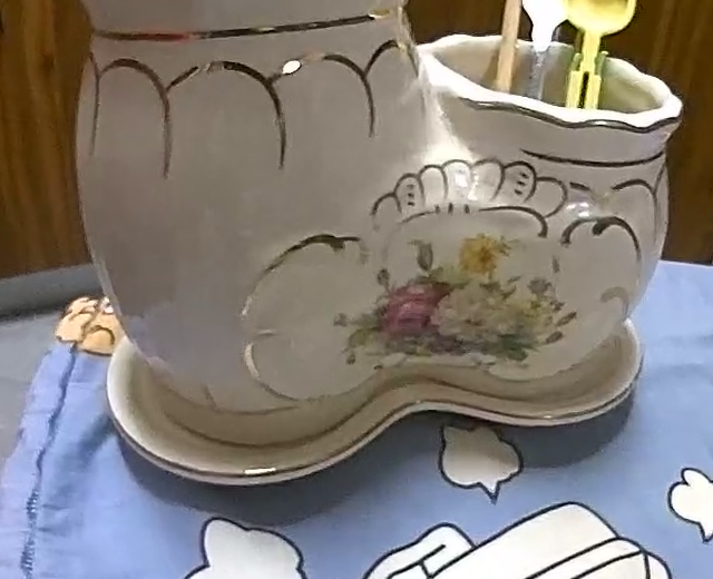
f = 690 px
Looking at this photo, what's the depth of the surface at (393, 114) in cm? Digits only.
15.3
How far is the surface at (448, 500) beyond the surface at (628, 189) as seen from the camera in cm? Digits only.
3.0
For this photo, is the surface at (152, 217) or the surface at (446, 520) closer to the camera?
surface at (152, 217)
The surface at (148, 25) — depth in cm? Digits only.
13.0
Tell me the distance between the camera and the surface at (321, 17). In cm, please. Digits only.
13.2
